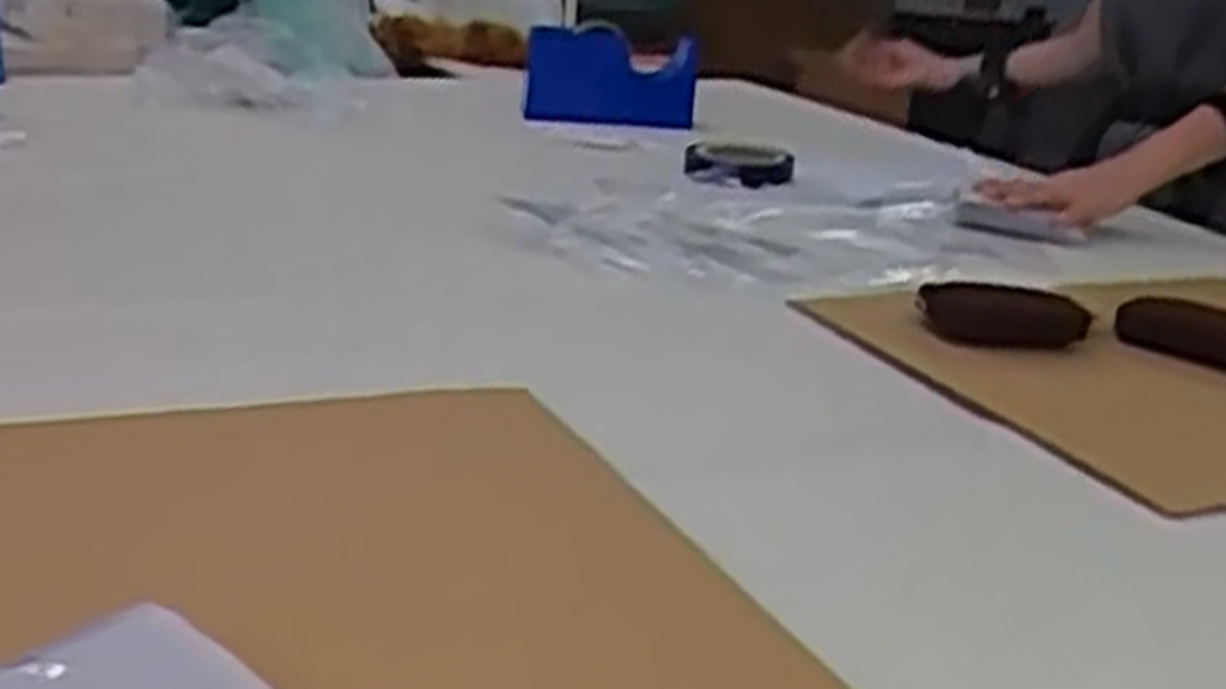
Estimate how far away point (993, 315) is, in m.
1.054
